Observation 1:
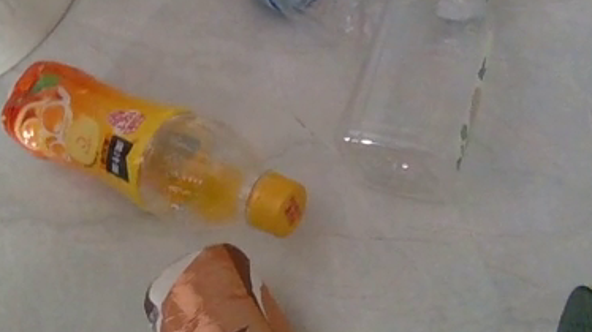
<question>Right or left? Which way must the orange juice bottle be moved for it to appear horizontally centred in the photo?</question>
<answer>right</answer>
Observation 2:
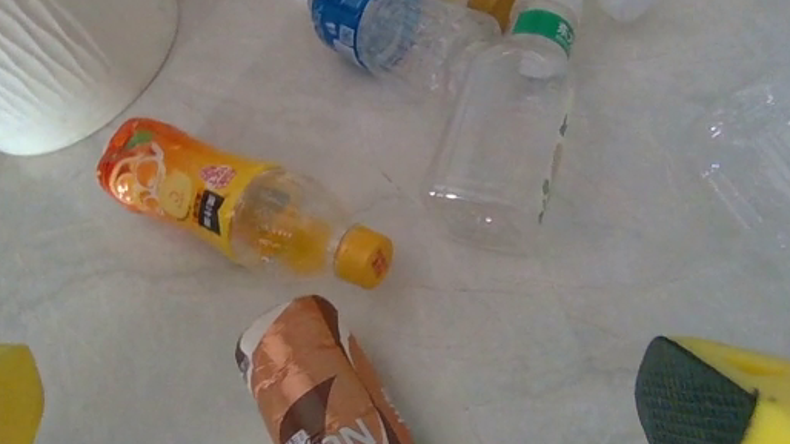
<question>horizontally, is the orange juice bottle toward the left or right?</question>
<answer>left</answer>
